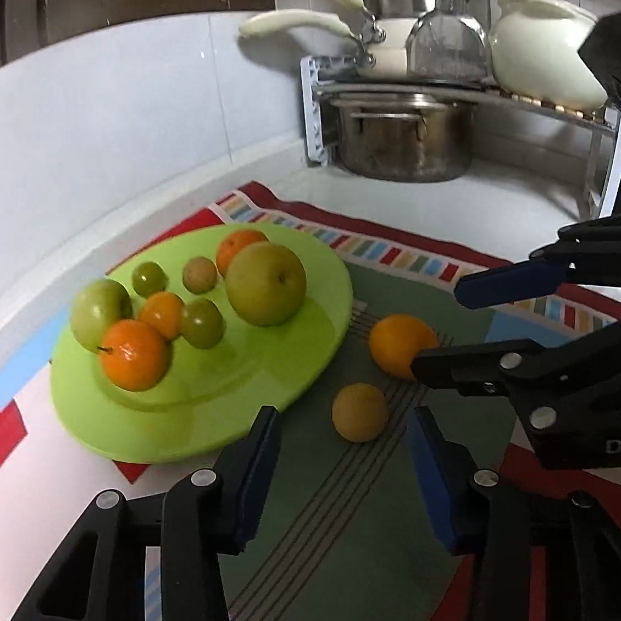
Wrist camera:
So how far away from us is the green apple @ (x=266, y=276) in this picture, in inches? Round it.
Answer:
That's 7 in.
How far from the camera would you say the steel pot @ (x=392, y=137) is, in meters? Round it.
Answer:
Depth: 0.35 m.
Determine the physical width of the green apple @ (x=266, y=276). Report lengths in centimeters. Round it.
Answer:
I'd estimate 5 cm.
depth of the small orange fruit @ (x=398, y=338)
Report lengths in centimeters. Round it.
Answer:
Close to 16 cm.
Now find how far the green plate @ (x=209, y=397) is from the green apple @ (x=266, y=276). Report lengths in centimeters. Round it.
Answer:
That's roughly 7 cm.
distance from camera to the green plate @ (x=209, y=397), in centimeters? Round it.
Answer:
Maybe 16 cm.
